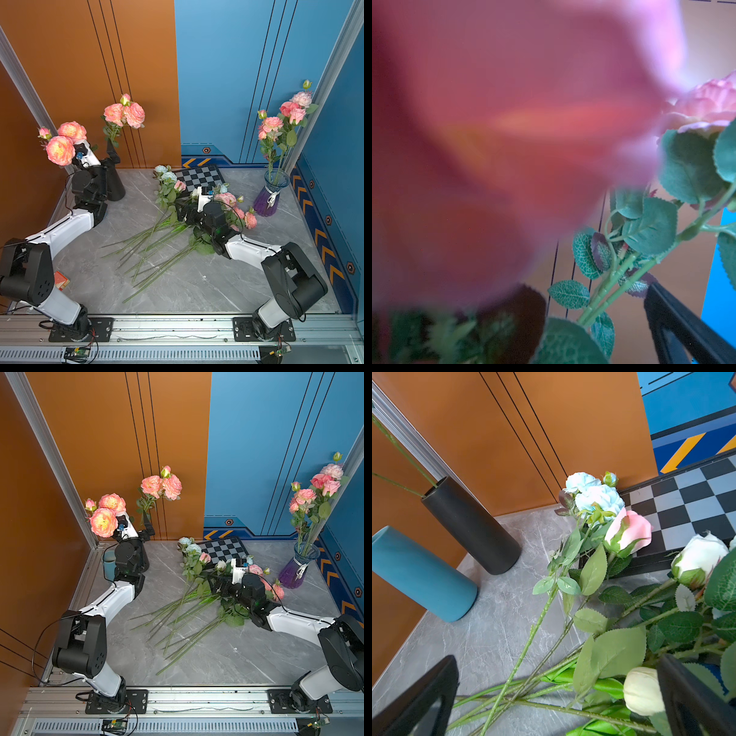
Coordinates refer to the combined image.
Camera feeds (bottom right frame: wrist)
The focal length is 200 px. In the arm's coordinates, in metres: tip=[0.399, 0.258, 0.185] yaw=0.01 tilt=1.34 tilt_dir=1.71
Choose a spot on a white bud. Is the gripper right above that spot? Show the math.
White bud: pixel (642, 690)
Spot straight below the gripper: (638, 725)
Gap right in the picture ≈ 0.014 m
Gap up in the picture ≈ 0.017 m
Picture right, in the arm's axes = (cos(yaw), sin(yaw)) = (cos(0.01), sin(0.01)) = (1.000, 0.010)
Picture up, in the arm's axes = (-sin(yaw), cos(yaw)) = (-0.010, 1.000)
Move = gap right · picture right + gap up · picture up = 0.014 · (1.000, 0.010) + 0.017 · (-0.010, 1.000) = (0.014, 0.017) m
Goal = tip + move = (0.399, 0.258) + (0.014, 0.017) = (0.413, 0.275) m
Length of the move = √(0.014² + 0.017²) = 0.022 m
Lined up (within 0.02 m)? 0.022 ≥ 0.02, so no
